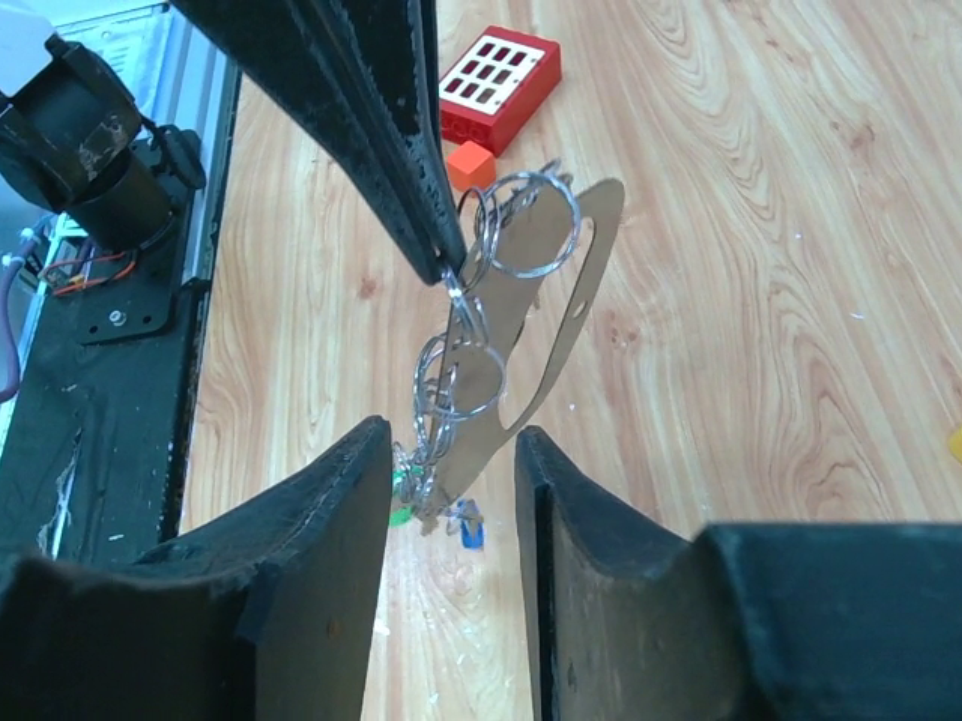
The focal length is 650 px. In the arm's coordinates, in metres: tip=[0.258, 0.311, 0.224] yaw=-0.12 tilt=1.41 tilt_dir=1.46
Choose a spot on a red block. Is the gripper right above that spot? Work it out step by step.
Red block: pixel (499, 81)
Spot straight below the gripper: (515, 599)
Offset right in the picture ≈ 0.004 m
Offset up in the picture ≈ 0.354 m
Picture right, in the arm's axes = (cos(yaw), sin(yaw)) = (cos(-0.12), sin(-0.12)) = (0.993, -0.120)
Picture up, in the arm's axes = (-sin(yaw), cos(yaw)) = (0.120, 0.993)
Move = offset right × picture right + offset up × picture up = 0.004 × (0.993, -0.120) + 0.354 × (0.120, 0.993) = (0.046, 0.351) m
Target = tip + move = (0.258, 0.311) + (0.046, 0.351) = (0.304, 0.662) m
Distance to move = √(0.046² + 0.351²) = 0.354 m
Lined up (within 0.02 m)? 0.354 ≥ 0.02, so no
